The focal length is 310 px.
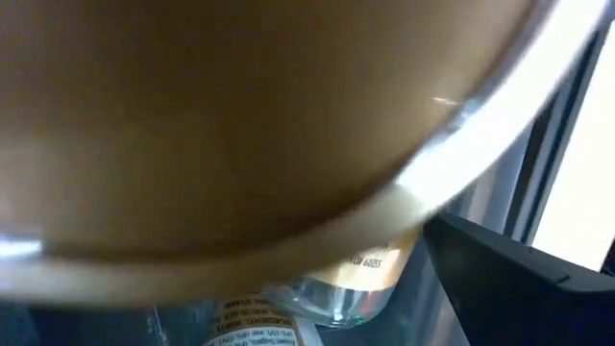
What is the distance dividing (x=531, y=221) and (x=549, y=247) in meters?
0.033

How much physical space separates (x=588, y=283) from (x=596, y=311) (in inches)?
0.42

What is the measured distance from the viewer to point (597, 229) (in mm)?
215

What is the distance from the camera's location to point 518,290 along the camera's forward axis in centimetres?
6.7

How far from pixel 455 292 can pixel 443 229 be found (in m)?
0.018

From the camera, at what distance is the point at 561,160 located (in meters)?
0.176

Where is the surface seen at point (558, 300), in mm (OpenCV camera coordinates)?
(47, 24, 58)

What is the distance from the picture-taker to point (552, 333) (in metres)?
0.060

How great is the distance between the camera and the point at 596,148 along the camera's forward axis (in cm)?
18.7

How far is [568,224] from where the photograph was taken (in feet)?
0.661

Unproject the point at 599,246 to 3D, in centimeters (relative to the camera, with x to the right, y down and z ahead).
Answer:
(20.9, 5.4, 22.1)

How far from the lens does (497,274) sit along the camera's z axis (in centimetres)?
7.3

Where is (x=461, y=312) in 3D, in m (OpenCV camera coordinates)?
(0.044, 0.040, 0.087)

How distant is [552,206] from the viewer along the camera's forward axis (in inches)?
7.44

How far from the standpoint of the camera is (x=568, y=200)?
0.635 feet
